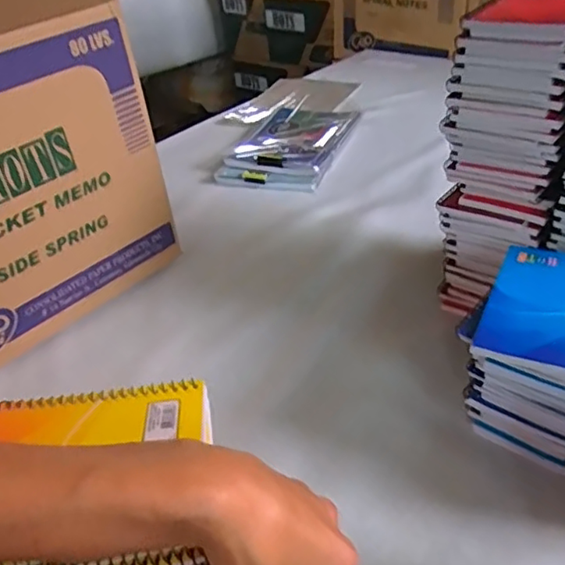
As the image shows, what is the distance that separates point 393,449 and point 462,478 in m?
0.057

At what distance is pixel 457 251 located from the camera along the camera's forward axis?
0.585 metres

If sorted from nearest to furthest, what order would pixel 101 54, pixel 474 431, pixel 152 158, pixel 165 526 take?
pixel 165 526 < pixel 474 431 < pixel 101 54 < pixel 152 158

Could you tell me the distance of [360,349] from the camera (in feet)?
1.899

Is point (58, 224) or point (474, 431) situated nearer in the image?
point (474, 431)

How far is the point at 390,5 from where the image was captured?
136.7 centimetres

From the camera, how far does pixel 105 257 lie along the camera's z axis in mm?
643

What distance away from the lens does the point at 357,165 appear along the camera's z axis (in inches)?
35.51

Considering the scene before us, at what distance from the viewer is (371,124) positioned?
1002 mm

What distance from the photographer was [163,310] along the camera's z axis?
2.179 feet

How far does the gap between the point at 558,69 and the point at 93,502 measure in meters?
0.427

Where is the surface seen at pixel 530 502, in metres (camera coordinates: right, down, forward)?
(0.183, 0.162, 0.436)

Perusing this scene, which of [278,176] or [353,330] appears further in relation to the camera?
[278,176]

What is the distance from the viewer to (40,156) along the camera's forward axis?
1.829ft

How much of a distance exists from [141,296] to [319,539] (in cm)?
45.7

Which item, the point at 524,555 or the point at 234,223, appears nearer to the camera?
the point at 524,555

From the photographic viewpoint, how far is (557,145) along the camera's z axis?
1.542 feet

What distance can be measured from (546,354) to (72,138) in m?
0.459

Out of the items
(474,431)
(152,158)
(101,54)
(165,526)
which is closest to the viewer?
(165,526)

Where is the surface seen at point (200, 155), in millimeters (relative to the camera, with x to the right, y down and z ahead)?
(-141, -220, 1023)

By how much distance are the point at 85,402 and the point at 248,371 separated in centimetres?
22.4

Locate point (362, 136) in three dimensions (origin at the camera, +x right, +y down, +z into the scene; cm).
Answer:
(13.1, -23.9, 97.0)

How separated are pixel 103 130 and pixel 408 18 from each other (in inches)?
39.57
